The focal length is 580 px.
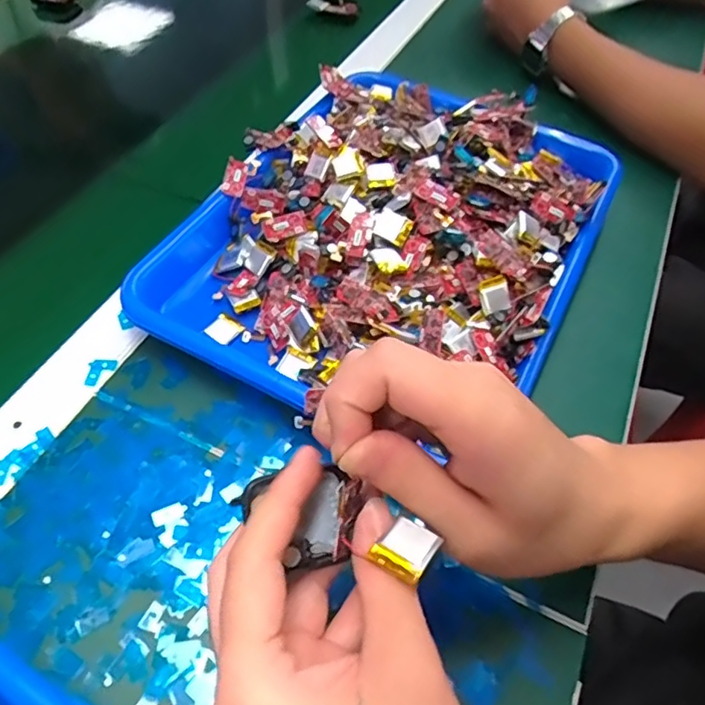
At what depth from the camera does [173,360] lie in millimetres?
365

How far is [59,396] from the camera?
34.4cm

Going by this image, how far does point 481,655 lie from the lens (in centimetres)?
28.0

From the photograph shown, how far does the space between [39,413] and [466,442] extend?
0.26 metres

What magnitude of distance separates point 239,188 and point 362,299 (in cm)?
13.6

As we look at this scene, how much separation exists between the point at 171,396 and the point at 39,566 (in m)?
0.11

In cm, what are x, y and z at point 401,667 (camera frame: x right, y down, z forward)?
(1.5, 9.6, 17.7)

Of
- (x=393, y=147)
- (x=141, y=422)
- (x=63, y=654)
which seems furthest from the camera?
(x=393, y=147)

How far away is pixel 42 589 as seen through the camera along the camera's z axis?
0.927 feet

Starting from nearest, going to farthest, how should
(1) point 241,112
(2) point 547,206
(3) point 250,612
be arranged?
(3) point 250,612 → (2) point 547,206 → (1) point 241,112

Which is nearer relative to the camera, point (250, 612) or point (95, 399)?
point (250, 612)

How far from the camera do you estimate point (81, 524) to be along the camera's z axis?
303 mm

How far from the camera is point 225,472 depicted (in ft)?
1.07

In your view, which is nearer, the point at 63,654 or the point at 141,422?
the point at 63,654

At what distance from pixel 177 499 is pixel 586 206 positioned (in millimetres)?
332

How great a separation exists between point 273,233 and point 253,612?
10.77 inches

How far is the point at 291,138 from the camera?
1.449ft

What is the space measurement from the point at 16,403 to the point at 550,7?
57.9cm

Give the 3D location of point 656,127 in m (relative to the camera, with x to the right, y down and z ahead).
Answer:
(0.291, -0.216, 0.556)

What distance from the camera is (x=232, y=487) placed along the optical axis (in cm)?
32.0

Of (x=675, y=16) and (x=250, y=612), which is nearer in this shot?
(x=250, y=612)

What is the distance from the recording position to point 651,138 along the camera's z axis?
0.58m

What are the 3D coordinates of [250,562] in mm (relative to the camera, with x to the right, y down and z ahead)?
(-32, 67, 185)
